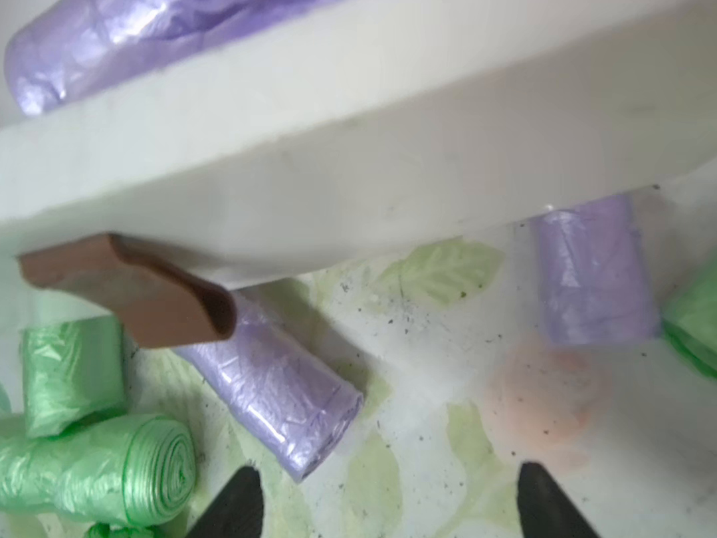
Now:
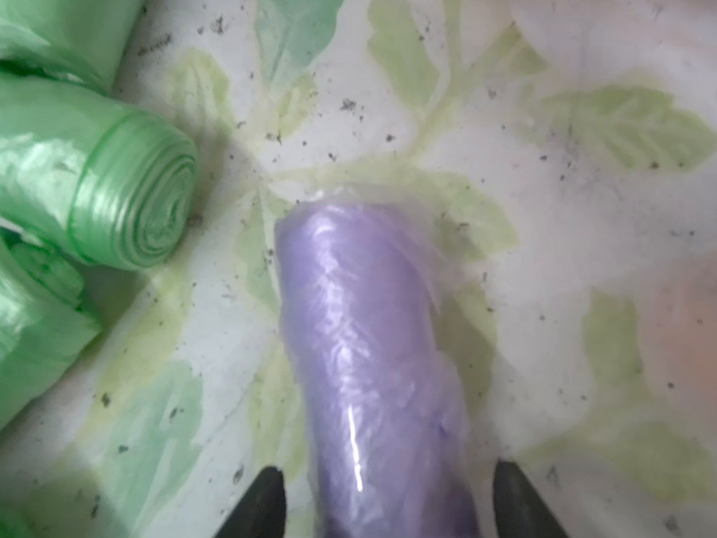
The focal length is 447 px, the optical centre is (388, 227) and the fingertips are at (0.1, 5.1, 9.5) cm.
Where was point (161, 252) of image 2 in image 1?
[184, 498]
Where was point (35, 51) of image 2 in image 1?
[73, 418]
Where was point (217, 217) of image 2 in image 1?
[212, 450]
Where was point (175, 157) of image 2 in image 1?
[170, 443]
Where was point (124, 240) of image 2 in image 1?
[158, 509]
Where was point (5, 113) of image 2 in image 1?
[73, 469]
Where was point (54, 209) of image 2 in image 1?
[117, 513]
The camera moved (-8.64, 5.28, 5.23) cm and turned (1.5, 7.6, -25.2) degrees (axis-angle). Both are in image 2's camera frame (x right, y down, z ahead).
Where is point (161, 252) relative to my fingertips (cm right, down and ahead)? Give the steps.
Same point in image 1: (184, 498)
Lens distortion: small, but non-square pixels can throw off triangulation
Depth ≈ 11.8 cm
Right of the camera = (x - centre x) * depth / focal length = (161 - 388) * 11.8 / 447 = -6.0 cm
Down from the camera = (y - centre y) * depth / focal length = (252 - 227) * 11.8 / 447 = 0.7 cm
From the fingertips = (right, down, depth) - fingertips = (-6.0, 0.7, 11.8) - (0.1, 5.1, 9.5) = (-6.1, -4.4, 2.3) cm
Between the fingers? no
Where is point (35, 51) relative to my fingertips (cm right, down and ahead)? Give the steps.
Same point in image 1: (73, 418)
Lens distortion: small, but non-square pixels can throw off triangulation
Depth ≈ 11.7 cm
Right of the camera ≈ -9.3 cm
Down from the camera ≈ -4.3 cm
From the fingertips = (right, down, depth) - fingertips = (-9.3, -4.3, 11.7) - (0.1, 5.1, 9.5) = (-9.4, -9.4, 2.2) cm
Between the fingers? no
